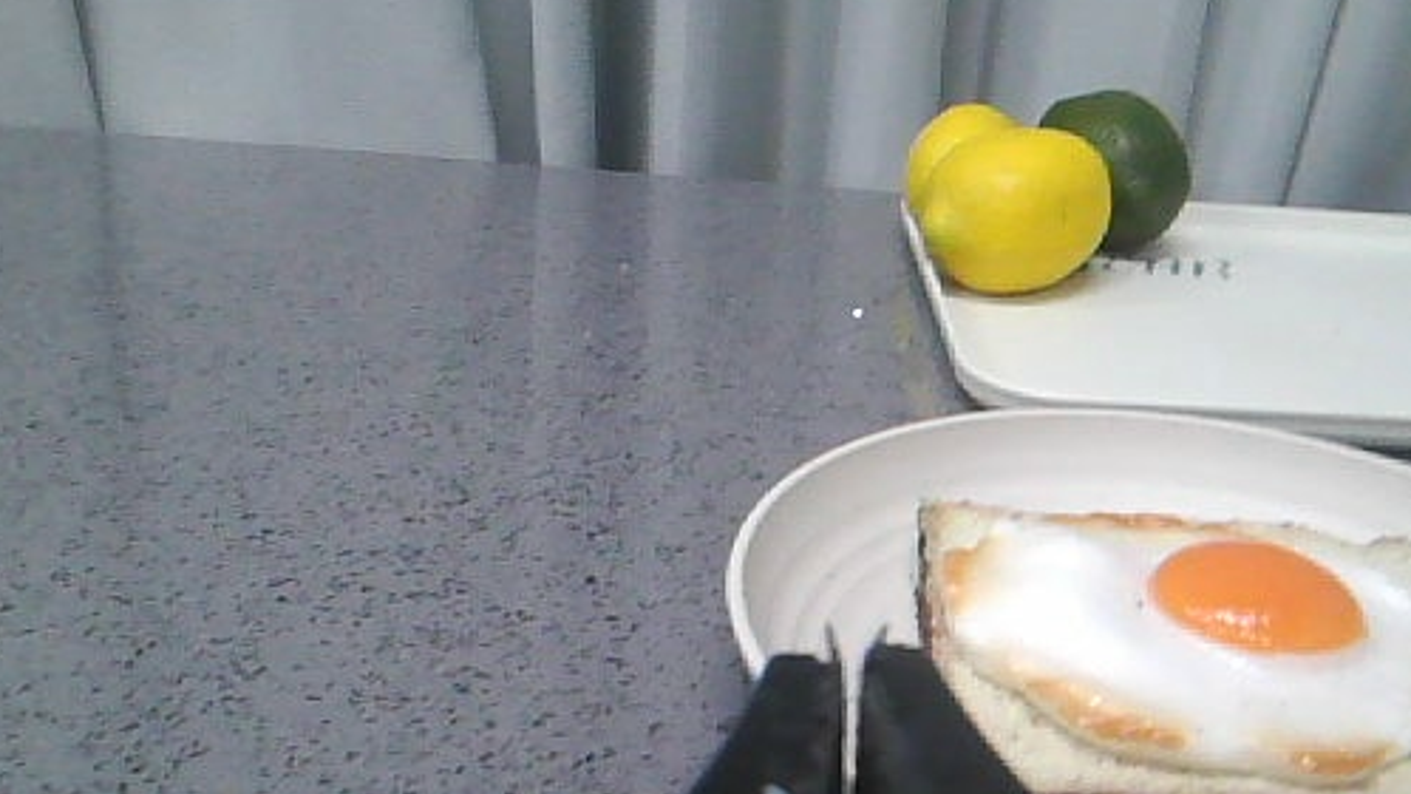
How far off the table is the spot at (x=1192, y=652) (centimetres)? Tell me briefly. Measured up from the table, the spot at (x=1192, y=652) is at 2.5 cm.
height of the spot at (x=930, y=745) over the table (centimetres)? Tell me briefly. Measured up from the table, the spot at (x=930, y=745) is at 10.3 cm.
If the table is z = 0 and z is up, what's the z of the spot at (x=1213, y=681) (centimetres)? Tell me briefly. Measured up from the table, the spot at (x=1213, y=681) is at 2.5 cm.
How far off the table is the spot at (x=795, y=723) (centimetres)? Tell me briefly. Measured up from the table, the spot at (x=795, y=723) is at 10.0 cm.
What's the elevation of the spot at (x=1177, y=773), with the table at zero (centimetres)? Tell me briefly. The spot at (x=1177, y=773) is 1.7 cm above the table.
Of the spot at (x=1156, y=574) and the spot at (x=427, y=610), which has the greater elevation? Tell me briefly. Of the spot at (x=1156, y=574) and the spot at (x=427, y=610), the spot at (x=1156, y=574) is higher.
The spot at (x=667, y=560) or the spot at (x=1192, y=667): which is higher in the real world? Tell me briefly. The one that's higher is the spot at (x=1192, y=667).
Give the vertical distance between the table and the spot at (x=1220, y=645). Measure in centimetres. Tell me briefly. The spot at (x=1220, y=645) is 2.5 cm above the table.
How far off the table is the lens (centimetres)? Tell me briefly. The camera is 16.2 cm above the table.
